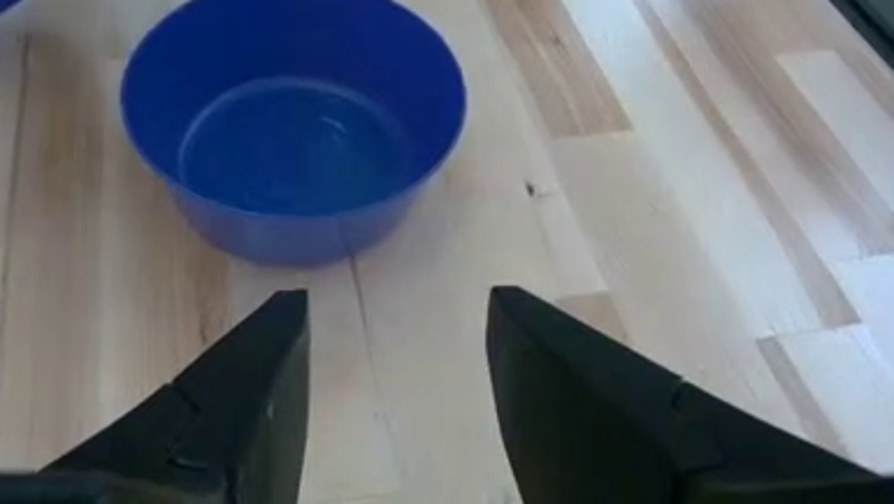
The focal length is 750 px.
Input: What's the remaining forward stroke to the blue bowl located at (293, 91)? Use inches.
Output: 8.6
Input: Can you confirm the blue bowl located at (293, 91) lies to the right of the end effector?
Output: No.
